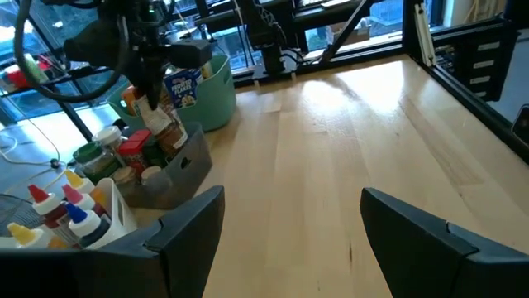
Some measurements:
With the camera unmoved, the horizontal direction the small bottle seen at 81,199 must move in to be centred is right.
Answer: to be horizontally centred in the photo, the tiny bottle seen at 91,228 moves right.
